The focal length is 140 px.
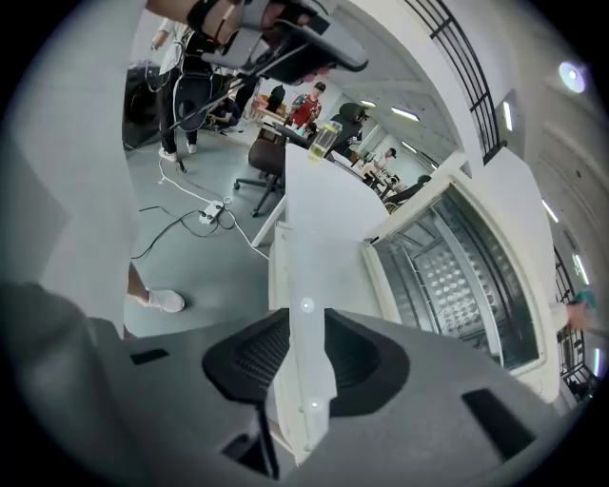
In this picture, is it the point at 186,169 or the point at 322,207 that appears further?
the point at 186,169

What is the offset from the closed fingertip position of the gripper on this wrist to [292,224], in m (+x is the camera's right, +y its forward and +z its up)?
(-0.019, 0.169, 0.081)

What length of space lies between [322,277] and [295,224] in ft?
0.377

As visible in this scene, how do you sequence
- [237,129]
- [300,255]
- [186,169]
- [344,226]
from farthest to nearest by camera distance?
[237,129] → [186,169] → [344,226] → [300,255]

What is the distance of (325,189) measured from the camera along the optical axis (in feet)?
1.473

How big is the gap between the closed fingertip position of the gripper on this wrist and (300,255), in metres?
0.141

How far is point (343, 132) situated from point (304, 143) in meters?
0.349

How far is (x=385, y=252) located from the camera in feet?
1.097

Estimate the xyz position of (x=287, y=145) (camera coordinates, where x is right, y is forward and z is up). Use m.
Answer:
(-0.076, 0.538, 0.394)

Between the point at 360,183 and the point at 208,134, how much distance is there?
242.4 centimetres

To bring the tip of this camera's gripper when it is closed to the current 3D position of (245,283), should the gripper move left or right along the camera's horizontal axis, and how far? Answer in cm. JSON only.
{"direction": "left", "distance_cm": 37.1}

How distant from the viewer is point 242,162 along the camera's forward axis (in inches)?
63.48

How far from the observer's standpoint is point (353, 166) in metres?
2.315

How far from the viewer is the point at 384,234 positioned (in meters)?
0.294

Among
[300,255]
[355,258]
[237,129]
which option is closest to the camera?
[300,255]

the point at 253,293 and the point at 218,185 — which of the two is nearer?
the point at 253,293

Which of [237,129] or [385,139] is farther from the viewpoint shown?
[385,139]

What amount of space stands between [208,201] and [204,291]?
735 millimetres

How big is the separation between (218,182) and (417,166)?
6.859 metres

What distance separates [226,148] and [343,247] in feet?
7.131

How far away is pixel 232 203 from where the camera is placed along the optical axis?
3.790 feet

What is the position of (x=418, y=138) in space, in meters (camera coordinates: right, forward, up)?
(3.869, 3.557, 3.458)

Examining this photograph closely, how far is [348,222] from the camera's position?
1.316 ft

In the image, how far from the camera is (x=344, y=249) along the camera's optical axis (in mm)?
320

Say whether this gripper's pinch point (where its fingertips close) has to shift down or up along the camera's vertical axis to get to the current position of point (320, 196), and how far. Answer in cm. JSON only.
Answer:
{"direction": "up", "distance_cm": 17.5}

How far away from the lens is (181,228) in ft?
2.600

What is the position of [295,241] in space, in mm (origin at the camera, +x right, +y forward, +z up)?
(-19, 257, -5)
